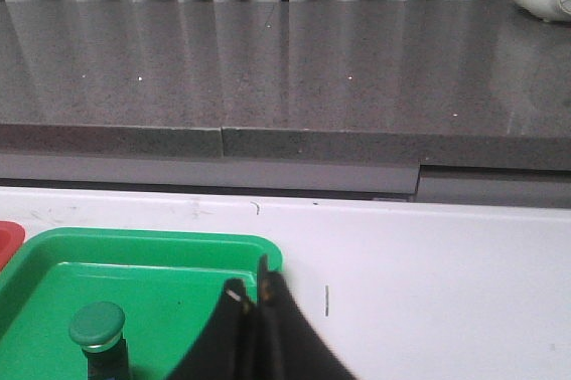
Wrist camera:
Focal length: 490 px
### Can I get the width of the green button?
35mm.

